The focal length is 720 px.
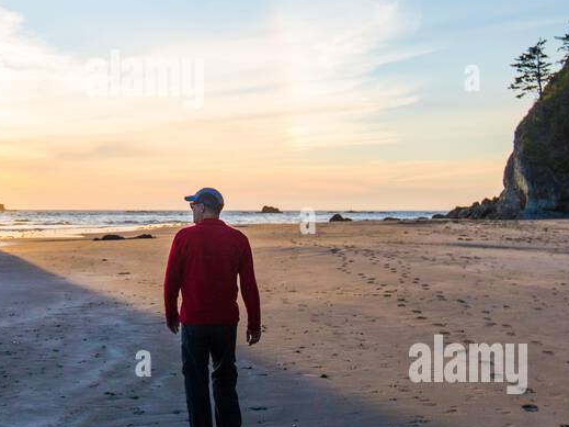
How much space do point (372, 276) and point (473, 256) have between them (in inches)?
302

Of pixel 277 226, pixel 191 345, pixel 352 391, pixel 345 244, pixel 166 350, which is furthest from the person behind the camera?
pixel 277 226

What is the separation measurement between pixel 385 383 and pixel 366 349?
234 cm

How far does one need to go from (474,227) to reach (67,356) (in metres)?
46.9

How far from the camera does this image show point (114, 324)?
1593 centimetres

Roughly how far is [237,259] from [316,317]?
8.84m

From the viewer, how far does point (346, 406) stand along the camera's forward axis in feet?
31.5

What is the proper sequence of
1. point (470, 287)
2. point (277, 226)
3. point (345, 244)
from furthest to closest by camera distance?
point (277, 226), point (345, 244), point (470, 287)

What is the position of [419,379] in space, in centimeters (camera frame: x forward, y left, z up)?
(1101, -178, -227)

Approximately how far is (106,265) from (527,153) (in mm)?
62105

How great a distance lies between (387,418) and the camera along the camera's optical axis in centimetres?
906

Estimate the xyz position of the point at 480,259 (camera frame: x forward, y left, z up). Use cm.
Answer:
(2883, -692, -155)

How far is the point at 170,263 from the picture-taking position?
25.6 ft

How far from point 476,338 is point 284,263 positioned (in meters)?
15.3

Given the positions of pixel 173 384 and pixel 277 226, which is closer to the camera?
pixel 173 384

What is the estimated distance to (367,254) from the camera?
3294 cm

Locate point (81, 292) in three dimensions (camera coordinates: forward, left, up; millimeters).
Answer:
(21611, 6189, -2413)

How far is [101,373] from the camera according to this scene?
11.4 m

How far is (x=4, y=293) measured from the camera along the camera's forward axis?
21.6 metres

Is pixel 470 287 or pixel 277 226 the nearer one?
pixel 470 287

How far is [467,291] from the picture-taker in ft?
65.5

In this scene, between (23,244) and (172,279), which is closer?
(172,279)

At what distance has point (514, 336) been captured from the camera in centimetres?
1395
